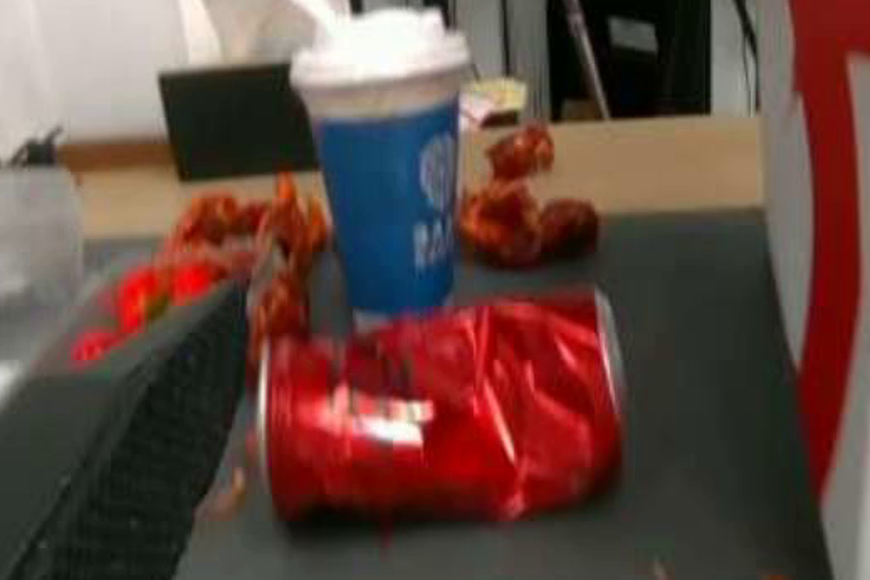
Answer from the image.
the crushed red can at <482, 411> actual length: 13.8 centimetres.
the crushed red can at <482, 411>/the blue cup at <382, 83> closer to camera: The crushed red can.
